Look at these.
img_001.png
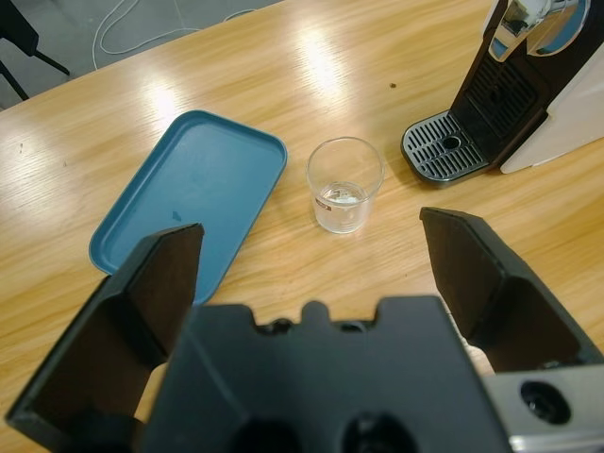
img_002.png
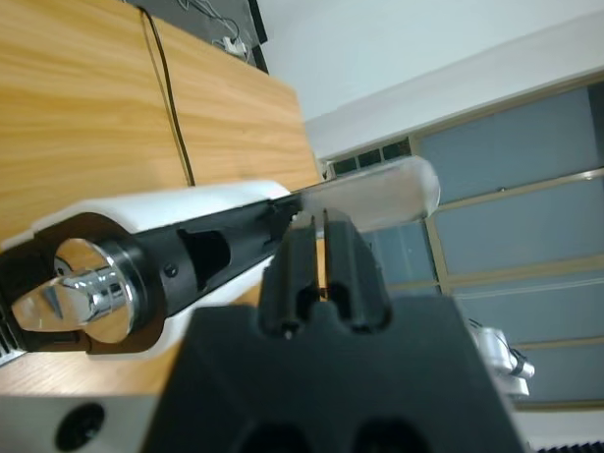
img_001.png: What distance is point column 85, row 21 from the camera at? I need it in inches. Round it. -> 65 inches
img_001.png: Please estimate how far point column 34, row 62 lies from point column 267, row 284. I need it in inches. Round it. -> 90 inches
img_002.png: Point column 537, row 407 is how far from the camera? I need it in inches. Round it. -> 91 inches
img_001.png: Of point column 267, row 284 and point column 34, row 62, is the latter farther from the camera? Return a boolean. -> true
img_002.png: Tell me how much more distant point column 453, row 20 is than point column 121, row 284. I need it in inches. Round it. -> 72 inches
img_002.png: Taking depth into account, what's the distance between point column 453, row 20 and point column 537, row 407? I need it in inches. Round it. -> 123 inches
